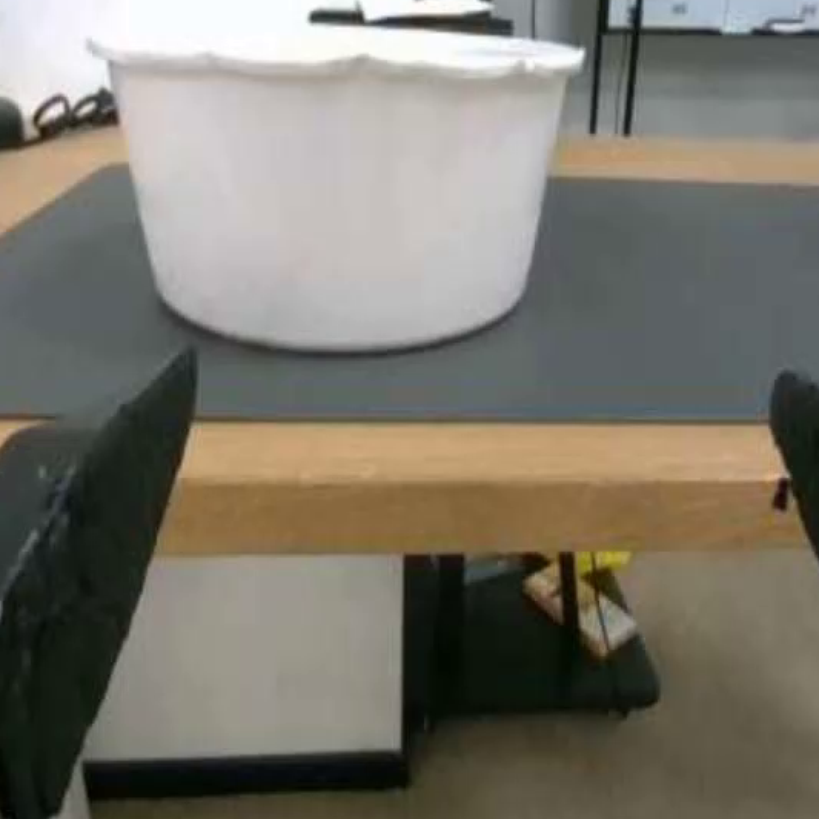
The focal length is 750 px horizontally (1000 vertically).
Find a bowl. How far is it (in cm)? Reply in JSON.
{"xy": [340, 202], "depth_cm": 31.1}
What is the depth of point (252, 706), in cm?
112.2
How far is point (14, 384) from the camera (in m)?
0.313
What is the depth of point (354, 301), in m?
0.333
